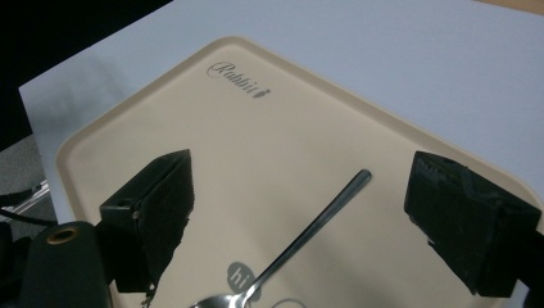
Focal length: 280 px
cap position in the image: Not in frame.
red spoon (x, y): Red spoon not found.
